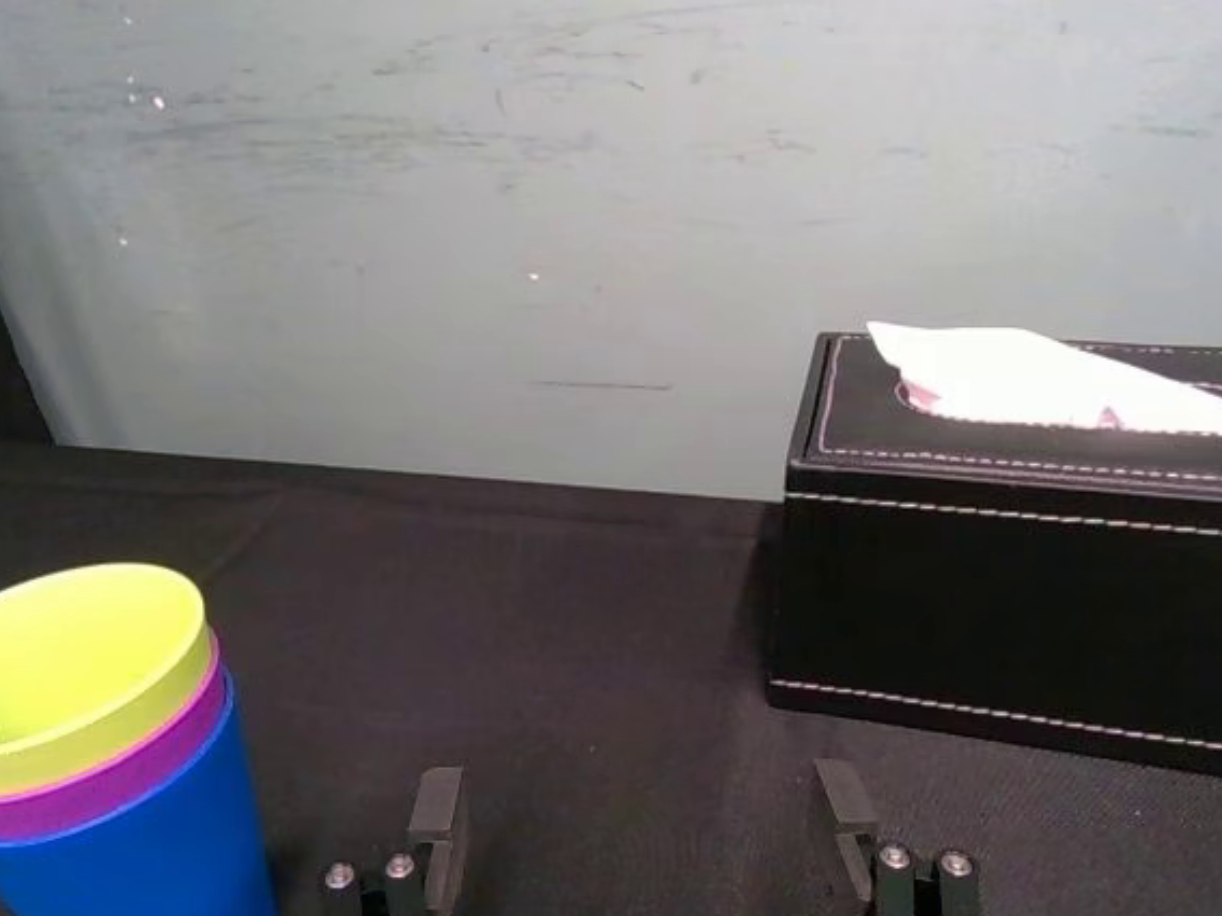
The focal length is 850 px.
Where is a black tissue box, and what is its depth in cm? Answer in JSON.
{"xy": [1052, 587], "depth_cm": 24.4}
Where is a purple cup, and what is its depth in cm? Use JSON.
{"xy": [61, 807], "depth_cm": 15.8}
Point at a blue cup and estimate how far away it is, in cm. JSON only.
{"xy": [151, 895], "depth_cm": 17.9}
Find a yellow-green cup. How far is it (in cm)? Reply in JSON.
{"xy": [61, 669], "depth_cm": 20.3}
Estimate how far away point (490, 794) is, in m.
0.271
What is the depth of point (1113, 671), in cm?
25.2
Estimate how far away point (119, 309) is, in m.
0.813
